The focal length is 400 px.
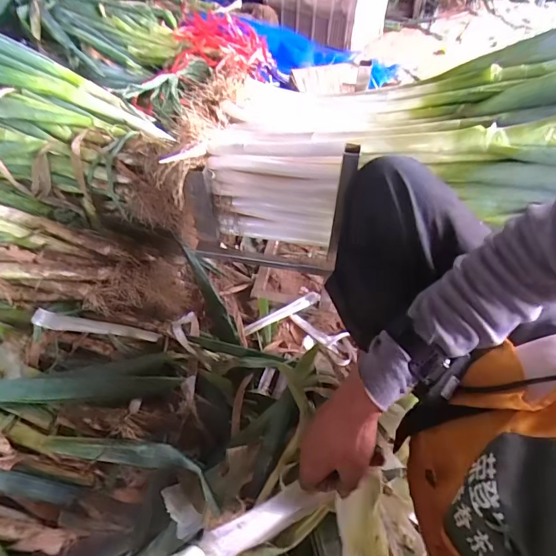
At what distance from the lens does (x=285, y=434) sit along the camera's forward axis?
604mm

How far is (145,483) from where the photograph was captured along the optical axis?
1.989ft

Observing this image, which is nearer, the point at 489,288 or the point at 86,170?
the point at 489,288

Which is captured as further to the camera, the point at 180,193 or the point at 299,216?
the point at 299,216

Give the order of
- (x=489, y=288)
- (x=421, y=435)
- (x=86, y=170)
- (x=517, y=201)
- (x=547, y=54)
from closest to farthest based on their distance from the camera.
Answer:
(x=489, y=288)
(x=421, y=435)
(x=517, y=201)
(x=547, y=54)
(x=86, y=170)

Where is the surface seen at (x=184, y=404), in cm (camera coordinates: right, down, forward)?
(-17.0, 23.0, 72.8)

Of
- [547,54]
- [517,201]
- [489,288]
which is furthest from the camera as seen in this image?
[547,54]

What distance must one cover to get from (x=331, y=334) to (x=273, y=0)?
1.97 m

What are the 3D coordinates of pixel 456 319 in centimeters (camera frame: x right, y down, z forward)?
(17.4, 4.0, 38.7)

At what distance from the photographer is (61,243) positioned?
2.788 ft

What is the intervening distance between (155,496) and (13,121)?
83.9 cm

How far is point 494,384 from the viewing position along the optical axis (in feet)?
1.36

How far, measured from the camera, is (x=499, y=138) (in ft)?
1.75

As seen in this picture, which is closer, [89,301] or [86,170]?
[89,301]

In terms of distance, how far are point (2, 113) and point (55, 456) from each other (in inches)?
28.98

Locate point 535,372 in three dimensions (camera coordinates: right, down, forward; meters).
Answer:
(0.253, 0.093, 0.392)

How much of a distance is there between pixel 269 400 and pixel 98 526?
31.0cm

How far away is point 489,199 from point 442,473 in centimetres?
38.4

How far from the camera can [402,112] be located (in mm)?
669

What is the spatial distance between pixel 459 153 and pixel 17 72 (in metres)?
1.02

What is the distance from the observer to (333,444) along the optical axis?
409 mm

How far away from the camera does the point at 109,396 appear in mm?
700

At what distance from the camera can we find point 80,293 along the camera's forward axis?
789mm
